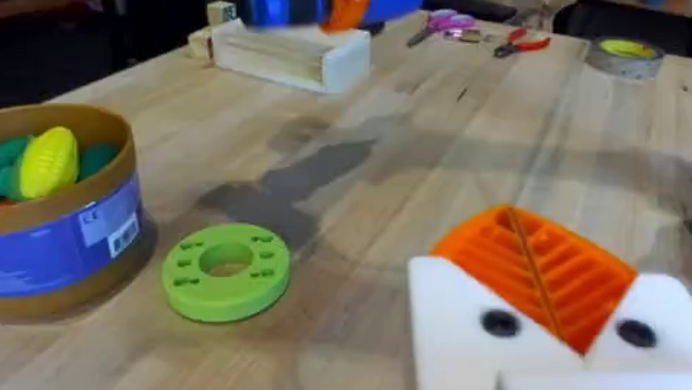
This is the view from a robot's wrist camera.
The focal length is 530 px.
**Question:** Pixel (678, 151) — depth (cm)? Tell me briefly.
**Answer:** The camera is 56.5 cm from pixel (678, 151).

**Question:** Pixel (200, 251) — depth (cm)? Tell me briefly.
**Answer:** The camera is 39.6 cm from pixel (200, 251).

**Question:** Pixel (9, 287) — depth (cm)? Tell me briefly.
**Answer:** The camera is 34.2 cm from pixel (9, 287).

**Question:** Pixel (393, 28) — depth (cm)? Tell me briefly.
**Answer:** The camera is 91.0 cm from pixel (393, 28).

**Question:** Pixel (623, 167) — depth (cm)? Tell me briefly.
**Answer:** The camera is 53.5 cm from pixel (623, 167).

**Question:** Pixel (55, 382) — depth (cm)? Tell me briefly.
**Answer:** The camera is 33.1 cm from pixel (55, 382).

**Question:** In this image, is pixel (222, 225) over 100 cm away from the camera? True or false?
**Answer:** false

